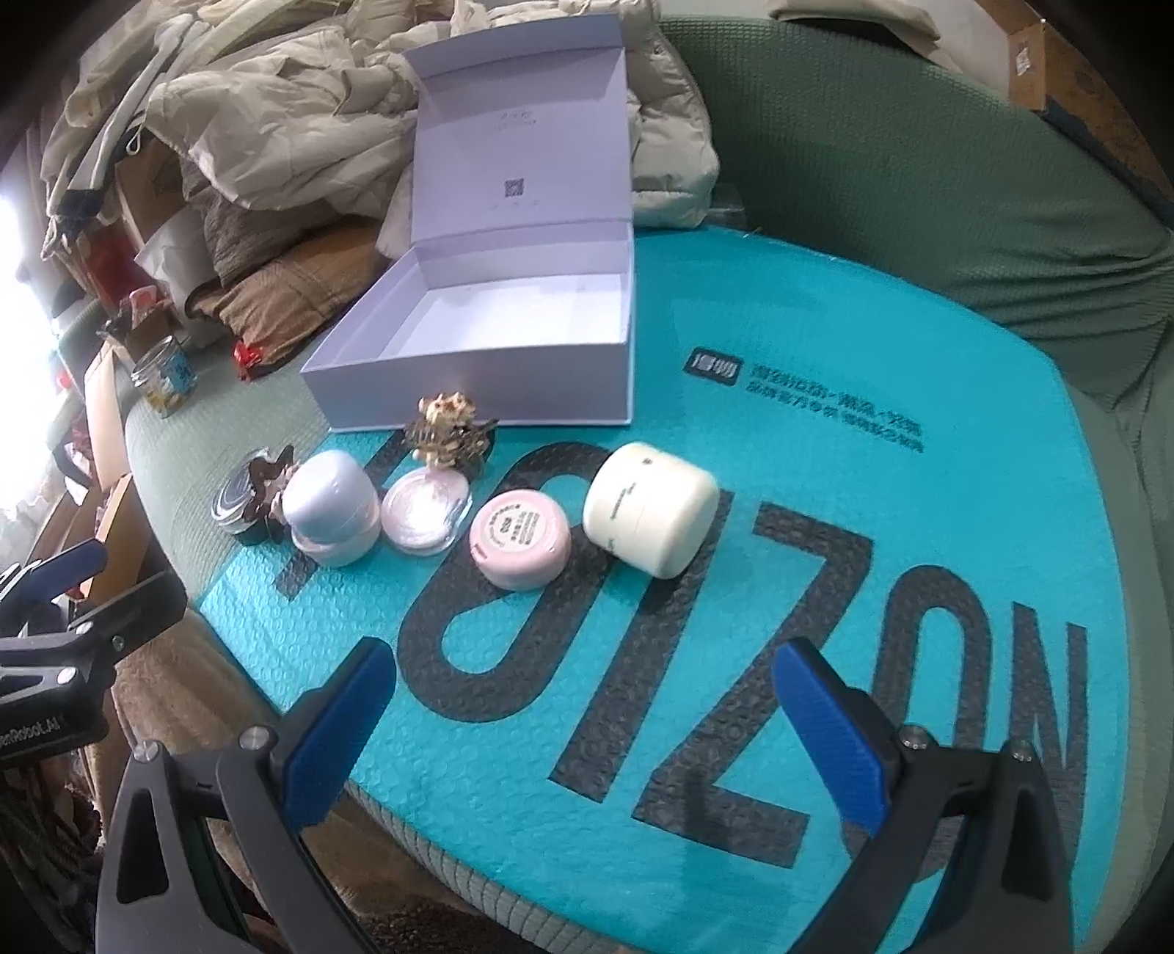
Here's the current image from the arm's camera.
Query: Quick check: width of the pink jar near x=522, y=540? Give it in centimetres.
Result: 5.0 cm
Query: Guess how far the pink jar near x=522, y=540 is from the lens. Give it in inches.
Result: 8.3 in
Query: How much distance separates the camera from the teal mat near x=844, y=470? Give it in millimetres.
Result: 241 mm
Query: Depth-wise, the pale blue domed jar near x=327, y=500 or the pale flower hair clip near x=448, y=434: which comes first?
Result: The pale blue domed jar
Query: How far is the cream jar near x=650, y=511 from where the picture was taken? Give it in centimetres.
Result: 18.2 cm
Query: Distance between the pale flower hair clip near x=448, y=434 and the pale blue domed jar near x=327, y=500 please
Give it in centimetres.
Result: 7.6 cm
